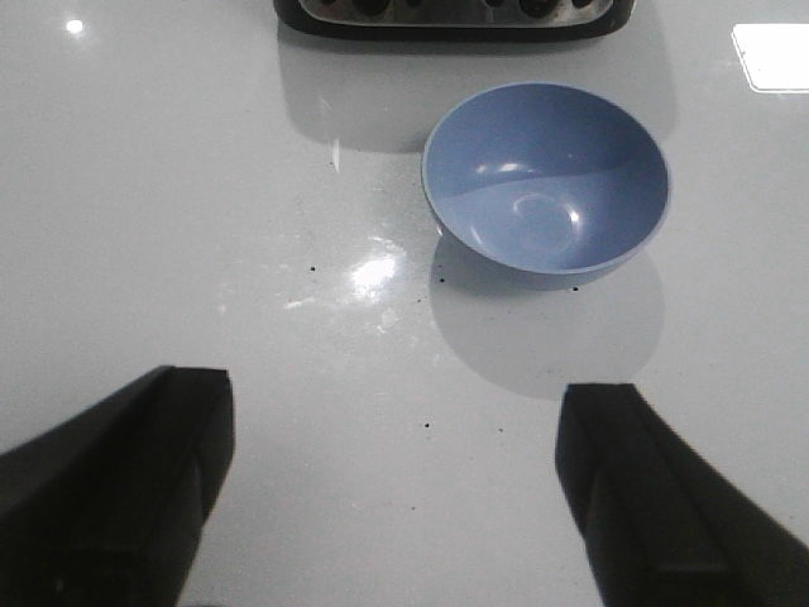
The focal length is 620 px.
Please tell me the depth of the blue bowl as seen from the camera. 397 mm
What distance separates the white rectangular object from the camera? 463 mm
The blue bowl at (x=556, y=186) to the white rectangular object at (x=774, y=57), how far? 216 mm
